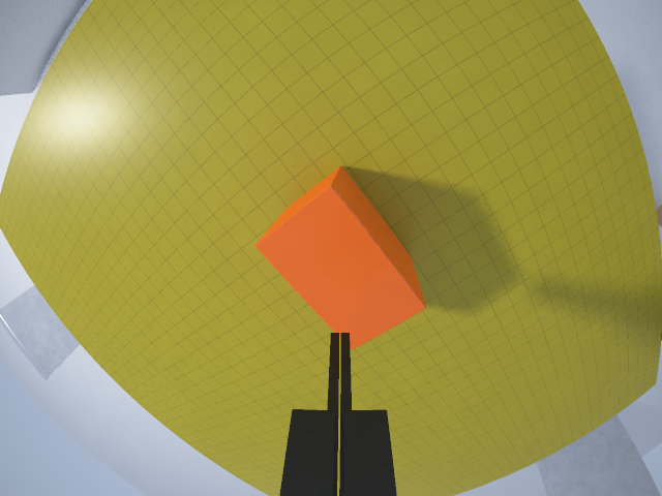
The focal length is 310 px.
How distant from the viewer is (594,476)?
93.8 centimetres

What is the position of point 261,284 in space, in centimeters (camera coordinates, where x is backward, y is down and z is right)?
(-25.8, 3.1, -5.9)

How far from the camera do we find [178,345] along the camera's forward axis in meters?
0.300

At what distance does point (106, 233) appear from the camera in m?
0.256

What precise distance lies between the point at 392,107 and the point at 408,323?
0.174 metres

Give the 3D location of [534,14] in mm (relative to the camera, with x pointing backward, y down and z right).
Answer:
(-151, -172, 150)

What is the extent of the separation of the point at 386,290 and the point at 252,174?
129 mm

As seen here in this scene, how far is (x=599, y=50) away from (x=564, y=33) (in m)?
0.039

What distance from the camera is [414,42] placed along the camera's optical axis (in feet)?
0.574

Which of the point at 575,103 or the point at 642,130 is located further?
the point at 642,130

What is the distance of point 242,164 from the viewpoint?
8.66 inches

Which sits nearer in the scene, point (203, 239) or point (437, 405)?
point (203, 239)

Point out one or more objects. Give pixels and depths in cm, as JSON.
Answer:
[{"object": "block", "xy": [343, 260], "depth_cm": 16.3}]

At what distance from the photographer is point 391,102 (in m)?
0.193

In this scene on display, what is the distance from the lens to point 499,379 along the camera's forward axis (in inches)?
10.92

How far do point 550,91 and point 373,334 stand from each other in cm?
21.7

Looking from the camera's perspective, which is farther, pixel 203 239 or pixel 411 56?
pixel 203 239

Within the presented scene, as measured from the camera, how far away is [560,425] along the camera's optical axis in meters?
0.308
